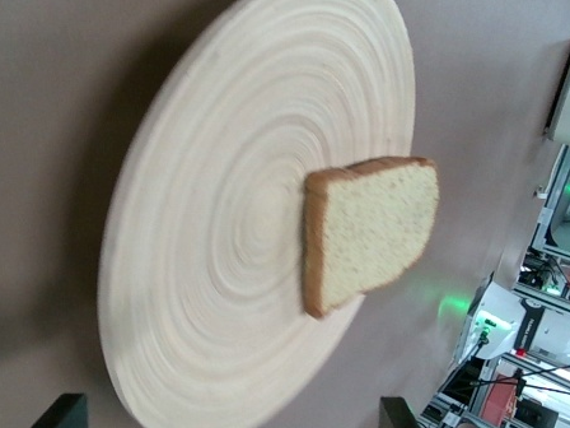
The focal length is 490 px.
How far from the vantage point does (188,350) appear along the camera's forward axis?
0.926ft

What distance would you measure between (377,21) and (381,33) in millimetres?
14

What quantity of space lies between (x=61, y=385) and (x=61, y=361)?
0.046ft

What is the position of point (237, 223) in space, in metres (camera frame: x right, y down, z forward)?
(-0.029, 0.006, 0.302)

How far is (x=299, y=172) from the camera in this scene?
34.4 centimetres

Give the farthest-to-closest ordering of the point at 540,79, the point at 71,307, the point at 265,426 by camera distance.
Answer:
the point at 540,79
the point at 265,426
the point at 71,307

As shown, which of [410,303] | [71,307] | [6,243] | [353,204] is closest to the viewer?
[6,243]

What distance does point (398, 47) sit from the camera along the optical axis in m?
0.358

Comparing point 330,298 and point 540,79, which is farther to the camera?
point 540,79

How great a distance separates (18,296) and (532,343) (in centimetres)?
124.1

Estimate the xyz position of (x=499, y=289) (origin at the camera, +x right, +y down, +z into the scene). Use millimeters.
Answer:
(547, 194, 1275)

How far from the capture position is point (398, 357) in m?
0.791

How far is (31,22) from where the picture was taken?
0.176 meters

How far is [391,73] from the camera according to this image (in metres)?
0.368

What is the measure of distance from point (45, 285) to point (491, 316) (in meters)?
1.171

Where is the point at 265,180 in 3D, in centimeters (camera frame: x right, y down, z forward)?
(-1.3, -2.1, 31.3)

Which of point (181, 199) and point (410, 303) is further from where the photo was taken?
point (410, 303)

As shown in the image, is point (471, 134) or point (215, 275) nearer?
point (215, 275)

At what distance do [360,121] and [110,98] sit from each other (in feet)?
0.678

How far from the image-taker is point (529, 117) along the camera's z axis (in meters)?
1.048

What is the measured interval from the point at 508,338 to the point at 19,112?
1.233 m

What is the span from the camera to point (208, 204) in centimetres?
26.9

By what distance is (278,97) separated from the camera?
0.288 meters
